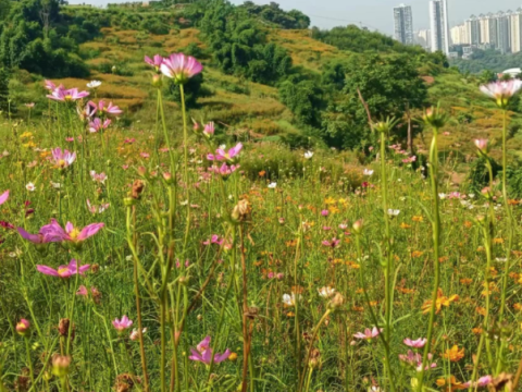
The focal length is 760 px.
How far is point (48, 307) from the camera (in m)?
1.271
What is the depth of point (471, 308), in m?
1.344
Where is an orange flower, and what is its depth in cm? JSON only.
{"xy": [439, 302], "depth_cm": 109.1}
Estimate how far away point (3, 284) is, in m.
1.336
